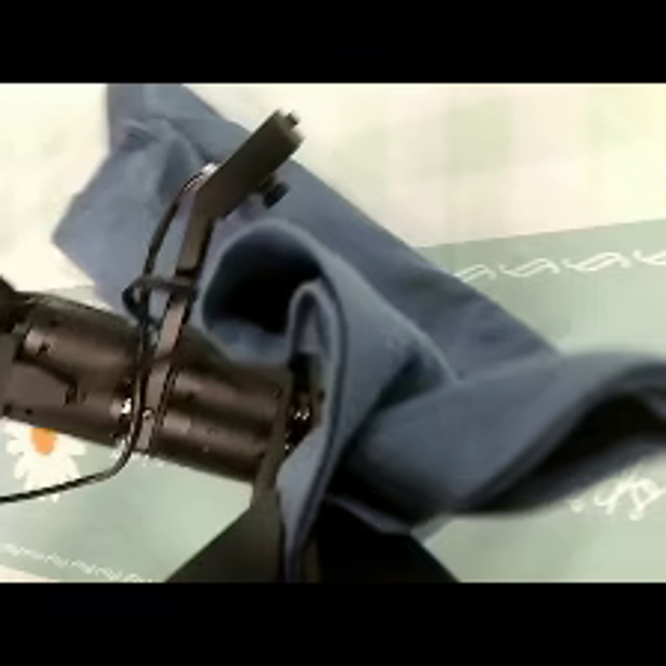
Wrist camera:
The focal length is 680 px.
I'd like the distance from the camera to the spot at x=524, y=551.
387 millimetres
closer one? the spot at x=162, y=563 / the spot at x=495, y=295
The spot at x=495, y=295
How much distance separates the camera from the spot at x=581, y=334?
366 millimetres
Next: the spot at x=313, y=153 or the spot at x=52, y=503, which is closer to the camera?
The spot at x=313, y=153
